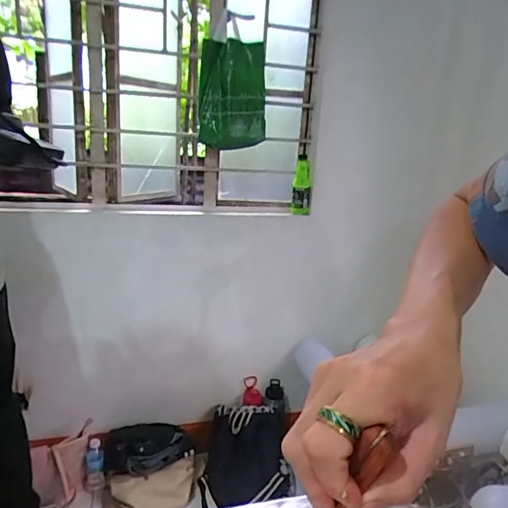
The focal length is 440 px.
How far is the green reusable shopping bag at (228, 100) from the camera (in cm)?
131.5
